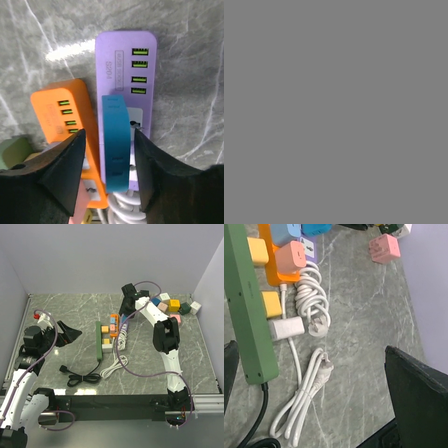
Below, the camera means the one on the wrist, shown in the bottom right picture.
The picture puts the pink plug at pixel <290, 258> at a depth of 15.5 inches.
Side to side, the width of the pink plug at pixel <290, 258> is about 1.9 inches.
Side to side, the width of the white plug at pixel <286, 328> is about 1.1 inches.
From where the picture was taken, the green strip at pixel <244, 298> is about 13.7 inches away.
